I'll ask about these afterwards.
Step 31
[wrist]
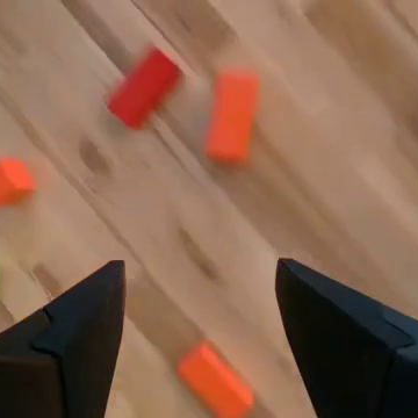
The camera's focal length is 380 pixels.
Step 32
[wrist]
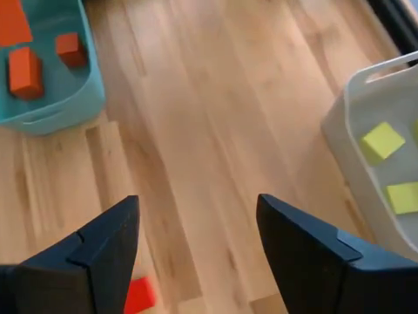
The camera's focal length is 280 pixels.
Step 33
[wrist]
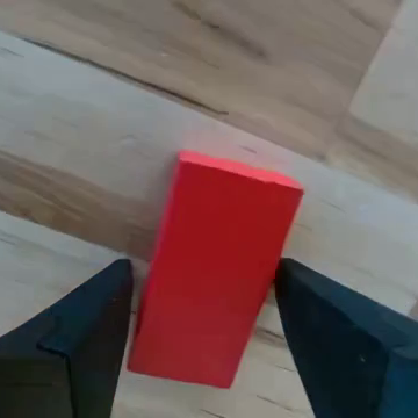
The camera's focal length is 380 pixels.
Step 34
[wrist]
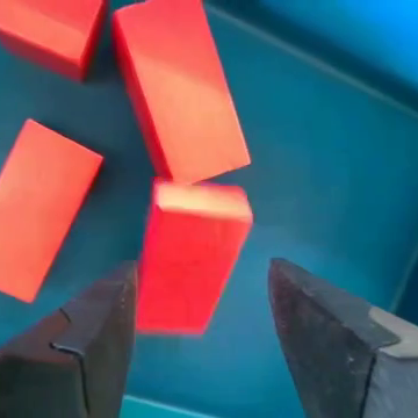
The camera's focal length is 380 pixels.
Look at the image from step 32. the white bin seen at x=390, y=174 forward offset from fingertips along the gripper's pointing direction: 7 inches
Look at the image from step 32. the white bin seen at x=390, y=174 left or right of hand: right
